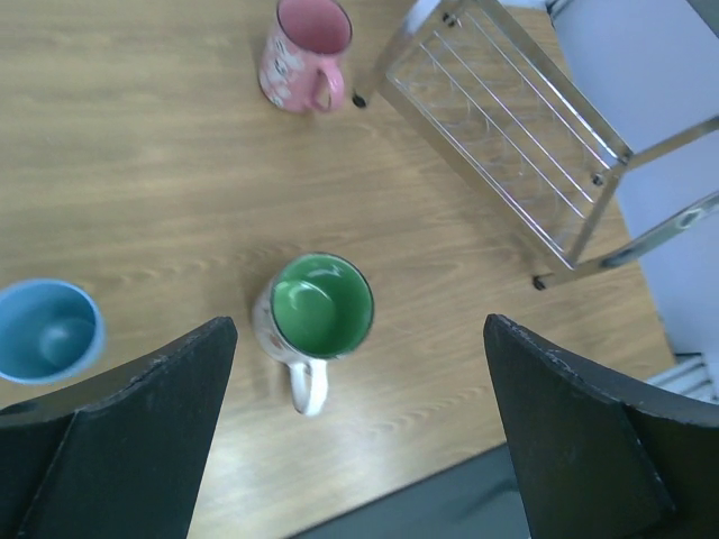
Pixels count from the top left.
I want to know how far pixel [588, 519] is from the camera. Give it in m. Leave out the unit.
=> 0.082
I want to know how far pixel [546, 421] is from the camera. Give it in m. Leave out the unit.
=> 0.099
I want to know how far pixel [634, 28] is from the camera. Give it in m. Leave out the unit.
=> 0.756
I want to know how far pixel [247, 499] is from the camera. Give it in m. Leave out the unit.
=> 0.440
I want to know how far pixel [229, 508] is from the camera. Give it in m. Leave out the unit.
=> 0.432
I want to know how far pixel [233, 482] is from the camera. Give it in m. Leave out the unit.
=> 0.438
